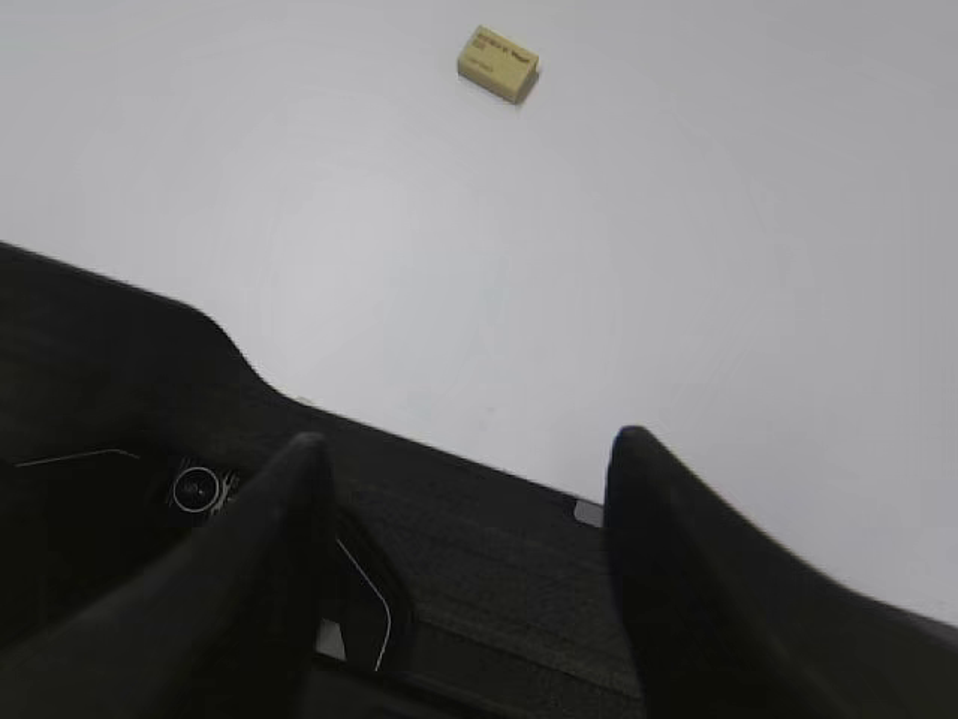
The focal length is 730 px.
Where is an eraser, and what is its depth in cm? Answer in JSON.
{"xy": [500, 66], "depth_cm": 33.4}
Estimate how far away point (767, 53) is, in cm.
35.2
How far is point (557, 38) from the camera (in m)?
0.350
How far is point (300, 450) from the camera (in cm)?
10.8
